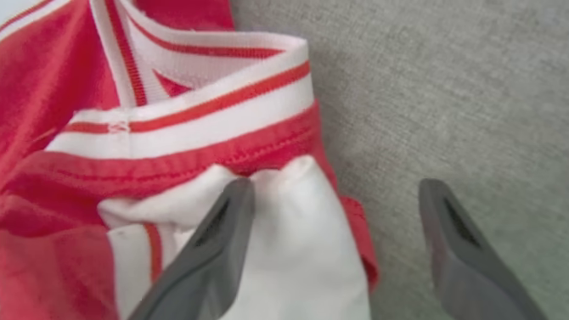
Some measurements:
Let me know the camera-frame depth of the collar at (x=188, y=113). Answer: roughly 0.109 meters
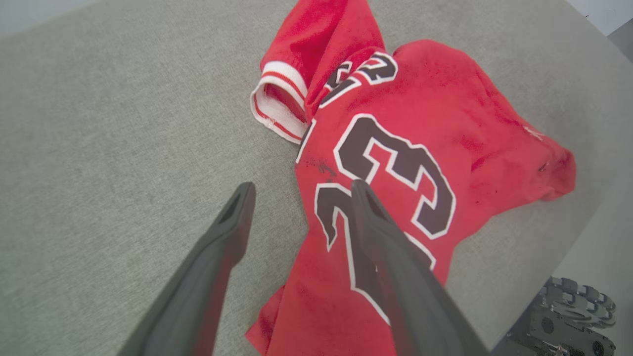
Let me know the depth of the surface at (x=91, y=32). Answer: roughly 0.233 meters
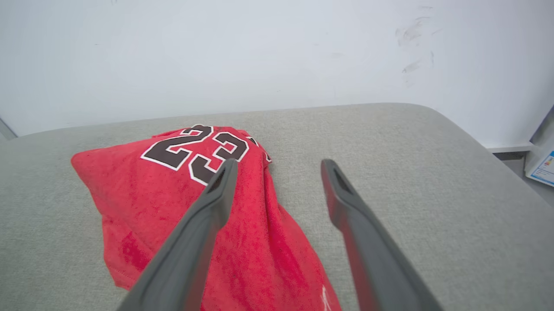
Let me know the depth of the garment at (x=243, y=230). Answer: roughly 0.197 meters
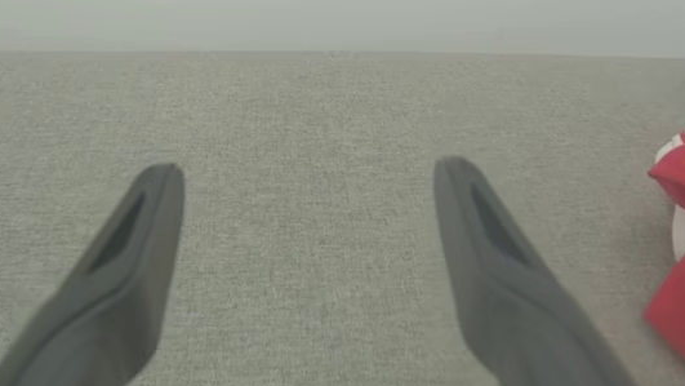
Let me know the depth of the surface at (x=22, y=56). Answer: roughly 0.447 meters
